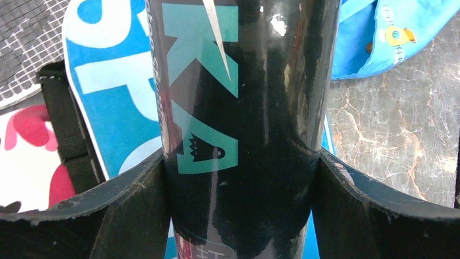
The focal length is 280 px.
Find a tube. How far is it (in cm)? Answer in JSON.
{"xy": [242, 10], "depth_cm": 7.1}
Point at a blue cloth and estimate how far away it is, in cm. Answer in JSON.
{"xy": [398, 8], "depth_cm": 30.7}
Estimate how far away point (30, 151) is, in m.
0.250
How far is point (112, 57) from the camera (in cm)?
26.9
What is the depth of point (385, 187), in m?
0.089
